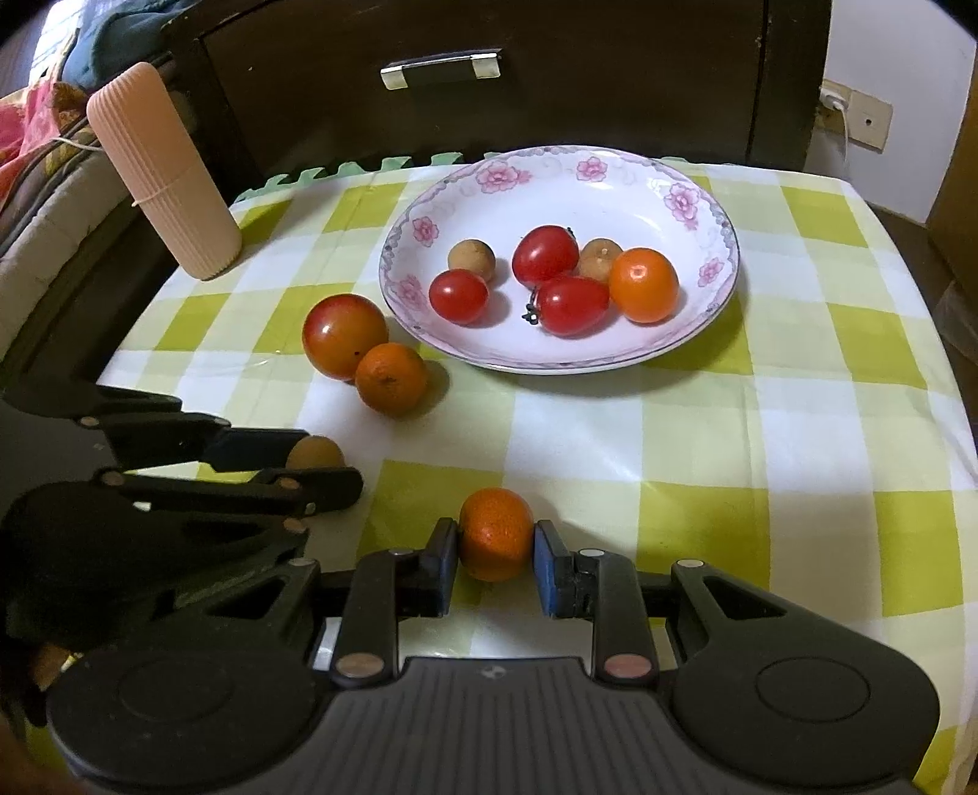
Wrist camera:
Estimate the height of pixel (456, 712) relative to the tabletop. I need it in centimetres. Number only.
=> 11.7
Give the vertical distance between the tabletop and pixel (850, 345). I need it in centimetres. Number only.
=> 0.0
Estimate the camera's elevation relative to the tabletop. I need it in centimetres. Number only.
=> 17.5
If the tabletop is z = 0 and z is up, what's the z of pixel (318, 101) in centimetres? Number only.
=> 7.0
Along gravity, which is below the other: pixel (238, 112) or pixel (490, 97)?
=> pixel (490, 97)
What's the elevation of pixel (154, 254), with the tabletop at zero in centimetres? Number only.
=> 1.9
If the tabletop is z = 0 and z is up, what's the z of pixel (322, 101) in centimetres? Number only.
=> 6.9
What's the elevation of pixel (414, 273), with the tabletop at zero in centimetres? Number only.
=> 1.7
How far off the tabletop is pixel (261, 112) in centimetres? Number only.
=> 7.7
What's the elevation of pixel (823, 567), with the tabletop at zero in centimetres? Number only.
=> 0.0
